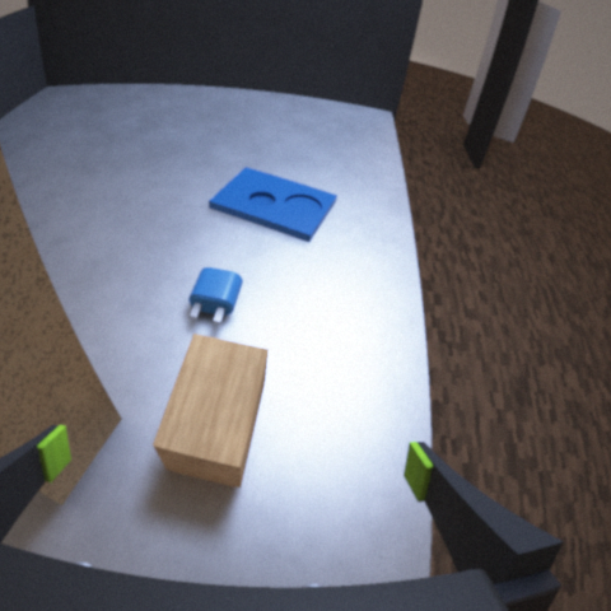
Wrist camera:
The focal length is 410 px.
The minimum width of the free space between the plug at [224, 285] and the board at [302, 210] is 3.8 inches.
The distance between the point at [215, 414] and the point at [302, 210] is 11.8 inches.
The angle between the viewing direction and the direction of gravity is 41°.
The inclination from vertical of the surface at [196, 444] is 90°.
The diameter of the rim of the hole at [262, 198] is 1.3 inches.
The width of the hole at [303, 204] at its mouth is 1.8 inches.
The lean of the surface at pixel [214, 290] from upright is 89°.
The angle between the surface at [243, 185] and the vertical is 90°.
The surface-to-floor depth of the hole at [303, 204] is 0.2 inches.
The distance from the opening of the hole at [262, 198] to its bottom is 0.3 inches.
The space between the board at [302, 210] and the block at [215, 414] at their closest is 7.3 inches.
